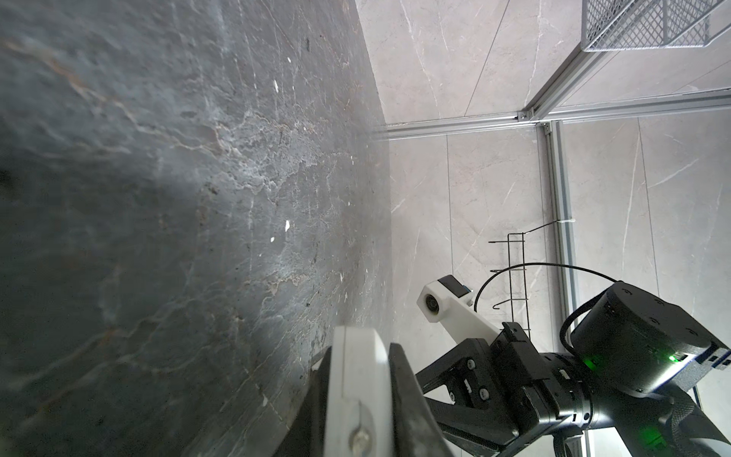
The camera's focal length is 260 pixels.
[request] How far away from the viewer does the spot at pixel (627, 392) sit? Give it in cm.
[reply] I'd say 18.8 cm.
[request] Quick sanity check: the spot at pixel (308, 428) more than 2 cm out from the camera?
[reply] Yes
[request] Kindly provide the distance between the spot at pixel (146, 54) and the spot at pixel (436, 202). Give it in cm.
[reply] Close to 77.8 cm.
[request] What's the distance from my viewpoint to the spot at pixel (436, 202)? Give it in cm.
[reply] Close to 79.5 cm.
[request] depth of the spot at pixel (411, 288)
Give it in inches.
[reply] It's 31.0 in away.
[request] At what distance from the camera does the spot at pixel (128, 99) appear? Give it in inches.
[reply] Looks like 2.5 in.
